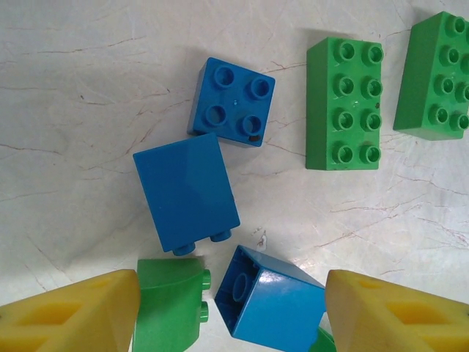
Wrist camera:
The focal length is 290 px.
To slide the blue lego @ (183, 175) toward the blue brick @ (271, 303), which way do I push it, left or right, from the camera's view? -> right
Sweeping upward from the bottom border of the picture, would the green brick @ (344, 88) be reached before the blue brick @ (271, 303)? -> no
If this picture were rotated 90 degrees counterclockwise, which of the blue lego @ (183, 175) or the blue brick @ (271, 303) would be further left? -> the blue lego
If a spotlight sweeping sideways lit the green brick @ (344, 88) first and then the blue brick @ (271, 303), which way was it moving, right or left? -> left
